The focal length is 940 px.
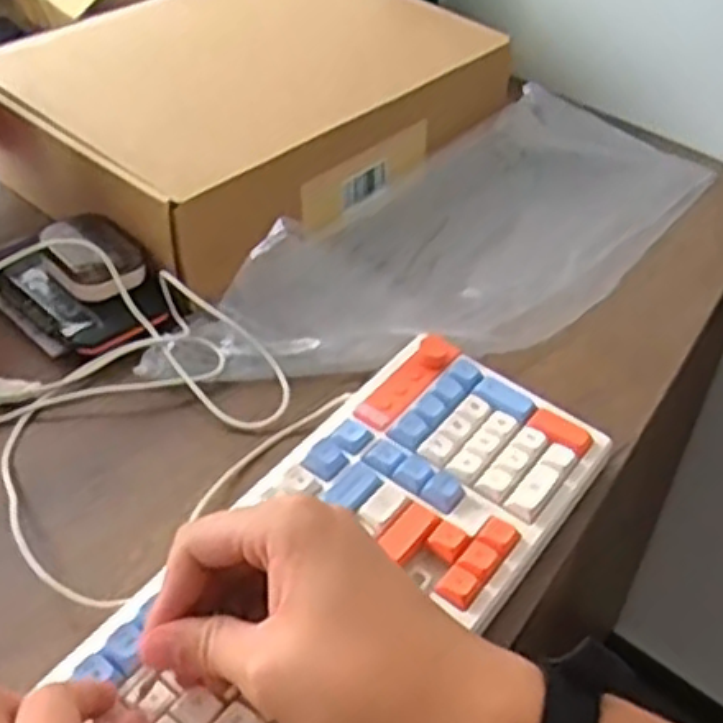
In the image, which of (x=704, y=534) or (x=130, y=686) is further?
(x=704, y=534)

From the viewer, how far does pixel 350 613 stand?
352 millimetres

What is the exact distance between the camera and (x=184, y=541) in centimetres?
39.2

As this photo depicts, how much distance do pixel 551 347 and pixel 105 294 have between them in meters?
0.292

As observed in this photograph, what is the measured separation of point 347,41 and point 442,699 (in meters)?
0.588

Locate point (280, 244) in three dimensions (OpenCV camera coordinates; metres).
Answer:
(-0.048, -0.069, 0.558)

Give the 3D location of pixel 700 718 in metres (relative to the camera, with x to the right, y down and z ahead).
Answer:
(0.452, 0.476, 1.223)

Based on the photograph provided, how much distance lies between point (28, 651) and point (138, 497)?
0.106 metres

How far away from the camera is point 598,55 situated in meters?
0.988

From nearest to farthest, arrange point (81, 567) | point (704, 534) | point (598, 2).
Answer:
1. point (81, 567)
2. point (598, 2)
3. point (704, 534)

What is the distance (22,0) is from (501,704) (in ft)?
3.537

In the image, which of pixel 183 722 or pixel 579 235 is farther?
pixel 579 235

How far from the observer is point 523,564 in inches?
18.95

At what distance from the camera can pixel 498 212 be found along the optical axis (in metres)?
0.748

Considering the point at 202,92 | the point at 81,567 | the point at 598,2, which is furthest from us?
the point at 598,2

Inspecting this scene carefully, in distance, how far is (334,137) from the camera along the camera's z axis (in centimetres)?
68.1

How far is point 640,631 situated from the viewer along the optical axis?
1.261 metres

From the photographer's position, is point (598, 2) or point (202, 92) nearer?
point (202, 92)

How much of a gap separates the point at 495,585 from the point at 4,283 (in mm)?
388

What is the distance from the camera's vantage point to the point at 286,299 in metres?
0.582

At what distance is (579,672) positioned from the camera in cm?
34.8

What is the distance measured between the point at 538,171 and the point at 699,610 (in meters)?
0.697

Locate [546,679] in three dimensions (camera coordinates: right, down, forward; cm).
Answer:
(7.0, 12.0, 34.9)
